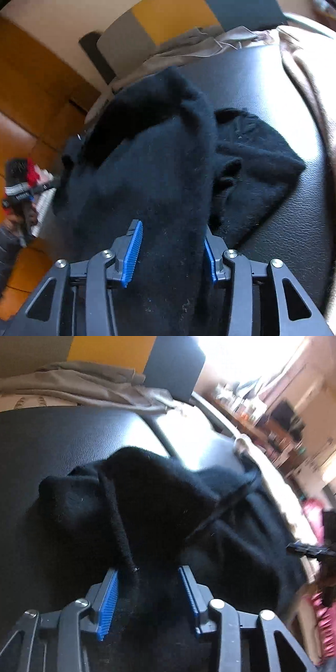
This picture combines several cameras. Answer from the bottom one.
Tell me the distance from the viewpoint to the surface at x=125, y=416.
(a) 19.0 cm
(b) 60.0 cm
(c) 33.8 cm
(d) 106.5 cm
c
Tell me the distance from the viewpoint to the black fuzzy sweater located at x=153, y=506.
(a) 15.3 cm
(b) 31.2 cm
a
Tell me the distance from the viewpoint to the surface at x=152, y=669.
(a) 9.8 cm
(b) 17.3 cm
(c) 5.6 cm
a
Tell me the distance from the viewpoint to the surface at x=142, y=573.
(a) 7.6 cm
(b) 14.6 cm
b
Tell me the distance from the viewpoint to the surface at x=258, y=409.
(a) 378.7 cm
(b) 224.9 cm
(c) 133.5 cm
c
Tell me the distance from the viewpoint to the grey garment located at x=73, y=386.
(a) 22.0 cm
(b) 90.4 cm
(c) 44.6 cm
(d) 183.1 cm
c
